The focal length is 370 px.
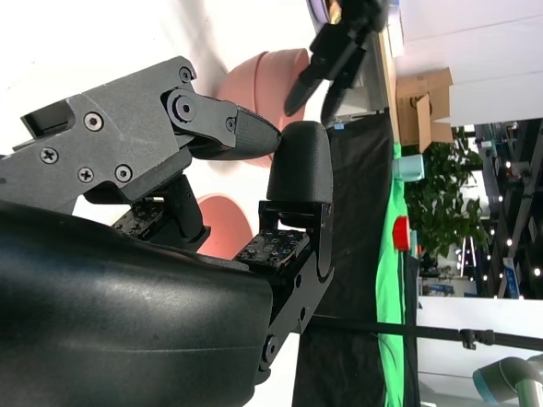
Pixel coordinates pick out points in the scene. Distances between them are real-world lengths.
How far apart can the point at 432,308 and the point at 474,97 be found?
133.5 centimetres

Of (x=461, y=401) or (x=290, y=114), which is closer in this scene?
(x=290, y=114)

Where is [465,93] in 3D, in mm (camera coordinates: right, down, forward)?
(1170, -666, 2146)

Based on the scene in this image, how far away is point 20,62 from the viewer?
0.609 feet

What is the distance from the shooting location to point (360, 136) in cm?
111.6

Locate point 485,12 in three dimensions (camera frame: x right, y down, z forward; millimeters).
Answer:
(1101, -986, 1814)

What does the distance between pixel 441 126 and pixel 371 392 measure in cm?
188.0

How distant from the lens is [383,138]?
110.7 cm

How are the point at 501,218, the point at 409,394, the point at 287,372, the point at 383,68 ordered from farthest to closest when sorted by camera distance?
1. the point at 501,218
2. the point at 383,68
3. the point at 409,394
4. the point at 287,372

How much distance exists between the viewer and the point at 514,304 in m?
1.527

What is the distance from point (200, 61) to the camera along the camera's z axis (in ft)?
1.139

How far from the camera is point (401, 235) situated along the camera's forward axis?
3.095 ft

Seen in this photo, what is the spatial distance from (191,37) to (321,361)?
2.306ft

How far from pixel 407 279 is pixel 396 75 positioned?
138.3 centimetres

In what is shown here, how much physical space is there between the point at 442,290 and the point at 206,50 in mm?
4687

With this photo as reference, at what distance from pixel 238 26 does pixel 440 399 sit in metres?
1.421

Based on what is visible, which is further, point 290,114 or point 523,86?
point 523,86

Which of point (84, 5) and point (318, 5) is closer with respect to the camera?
point (84, 5)

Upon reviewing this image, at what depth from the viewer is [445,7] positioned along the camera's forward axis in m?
1.831

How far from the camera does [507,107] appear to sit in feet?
7.109

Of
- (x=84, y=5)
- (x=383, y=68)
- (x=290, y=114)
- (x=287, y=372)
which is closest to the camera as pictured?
(x=84, y=5)

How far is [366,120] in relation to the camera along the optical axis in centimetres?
115.7

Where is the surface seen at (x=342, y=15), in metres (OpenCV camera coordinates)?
(0.059, -0.156, 0.295)
